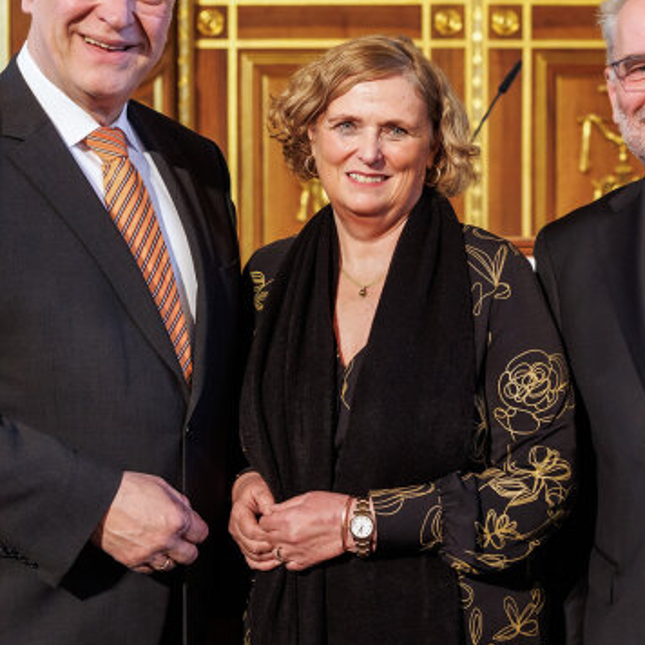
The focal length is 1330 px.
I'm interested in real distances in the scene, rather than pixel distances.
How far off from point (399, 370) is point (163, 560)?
0.41 meters

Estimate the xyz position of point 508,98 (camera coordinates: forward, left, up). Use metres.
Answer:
(4.89, -0.69, 0.83)

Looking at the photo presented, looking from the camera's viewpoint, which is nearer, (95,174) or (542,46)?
(95,174)

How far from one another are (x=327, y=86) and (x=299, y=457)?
0.53 metres

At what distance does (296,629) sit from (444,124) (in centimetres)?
74

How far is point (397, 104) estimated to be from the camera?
1.88 metres

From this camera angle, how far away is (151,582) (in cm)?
171

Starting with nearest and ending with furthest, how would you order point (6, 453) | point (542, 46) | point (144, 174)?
1. point (6, 453)
2. point (144, 174)
3. point (542, 46)

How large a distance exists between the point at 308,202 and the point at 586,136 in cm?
106

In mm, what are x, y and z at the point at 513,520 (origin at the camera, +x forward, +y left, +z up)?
(1699, -245, -255)

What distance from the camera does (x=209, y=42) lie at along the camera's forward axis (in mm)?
4936

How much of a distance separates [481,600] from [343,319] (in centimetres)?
44

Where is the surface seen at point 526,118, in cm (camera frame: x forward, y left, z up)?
(490, -76, 76)

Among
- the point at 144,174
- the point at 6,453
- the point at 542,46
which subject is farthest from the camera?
the point at 542,46

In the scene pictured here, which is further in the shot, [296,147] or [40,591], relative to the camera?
[296,147]

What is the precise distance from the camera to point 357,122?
1.89 metres

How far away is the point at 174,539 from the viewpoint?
161 cm

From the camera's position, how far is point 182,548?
5.33 ft

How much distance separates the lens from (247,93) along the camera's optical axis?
16.2 ft

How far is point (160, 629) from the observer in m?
1.73

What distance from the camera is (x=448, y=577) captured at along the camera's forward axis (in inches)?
69.8

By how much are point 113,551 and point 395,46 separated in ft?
2.67
